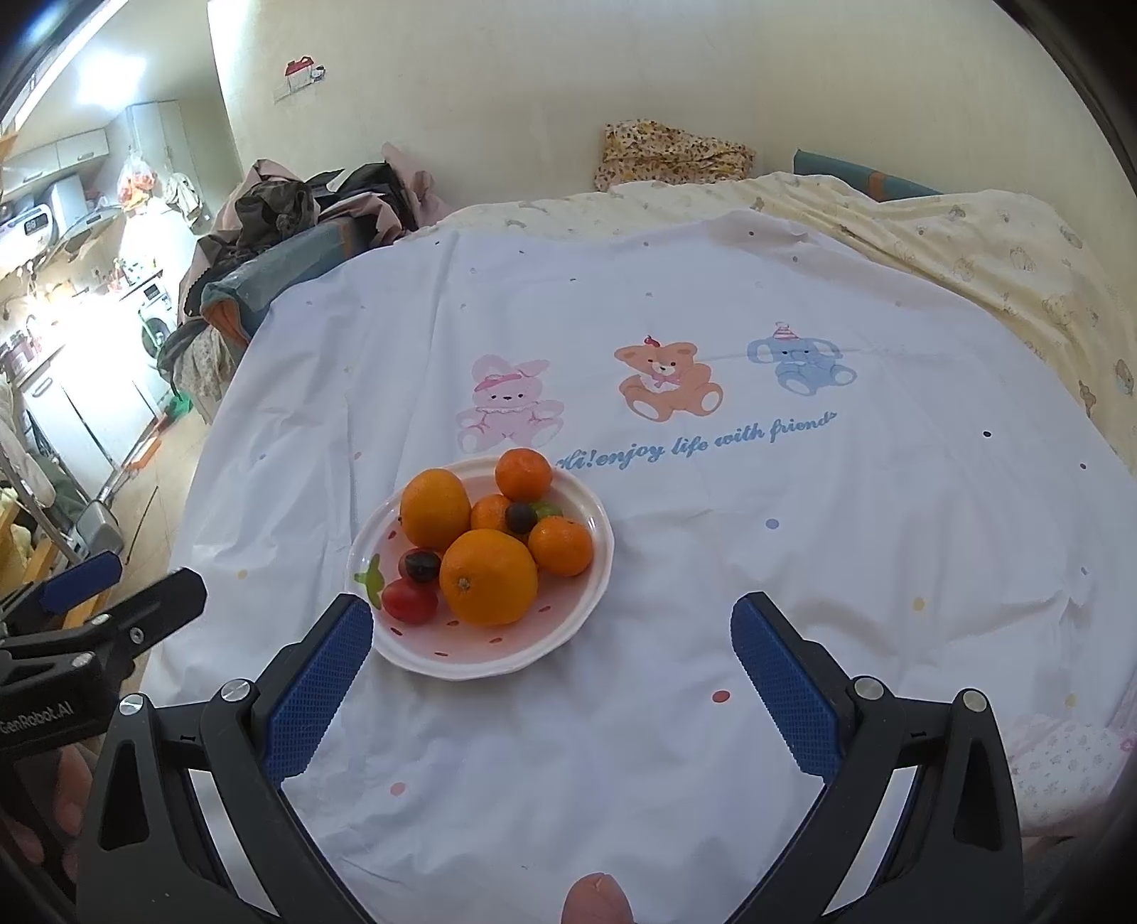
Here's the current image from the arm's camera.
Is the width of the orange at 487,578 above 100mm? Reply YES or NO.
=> NO
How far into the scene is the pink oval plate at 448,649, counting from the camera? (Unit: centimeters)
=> 26.5cm
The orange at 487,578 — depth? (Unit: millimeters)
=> 255mm
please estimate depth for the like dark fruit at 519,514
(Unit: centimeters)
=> 30.1cm
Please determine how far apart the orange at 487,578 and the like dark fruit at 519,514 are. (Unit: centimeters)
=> 6.0cm
